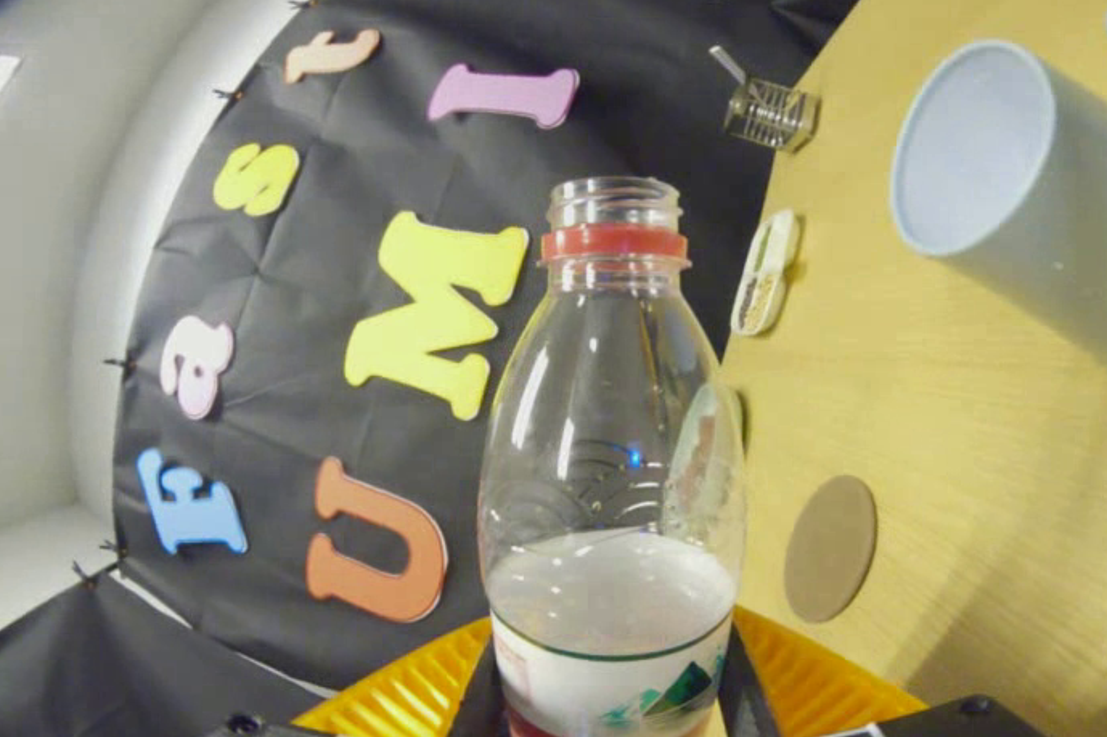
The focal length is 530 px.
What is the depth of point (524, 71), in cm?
80.8
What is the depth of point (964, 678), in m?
0.157
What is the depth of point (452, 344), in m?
0.833
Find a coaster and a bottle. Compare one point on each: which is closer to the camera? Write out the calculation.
Coaster: pixel (834, 529), depth ≈ 32.3 cm
Bottle: pixel (612, 464), depth ≈ 9.4 cm
Compare the depths: 9.4 < 32.3
Closer to the camera: bottle
